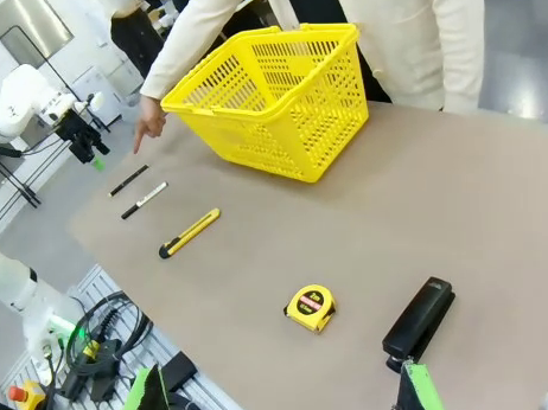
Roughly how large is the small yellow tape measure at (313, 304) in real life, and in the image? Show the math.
True span ≈ 5.9 cm
Edges: (300, 323), (326, 288)
Span in pixels = sqrt((326 - 300)^2 + (323 - 288)^2) = 44 px
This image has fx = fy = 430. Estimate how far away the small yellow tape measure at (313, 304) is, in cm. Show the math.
Distance = focal length * true span / span in pixels = 430 * 5.9 / 44 = 57.7 cm
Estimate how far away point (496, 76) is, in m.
2.068
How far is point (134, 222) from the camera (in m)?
0.953
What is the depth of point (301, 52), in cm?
78.7
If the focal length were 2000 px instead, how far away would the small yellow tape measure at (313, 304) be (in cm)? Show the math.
Distance = focal length * true span / span in pixels = 2000 * 5.9 / 44 = 268.2 cm
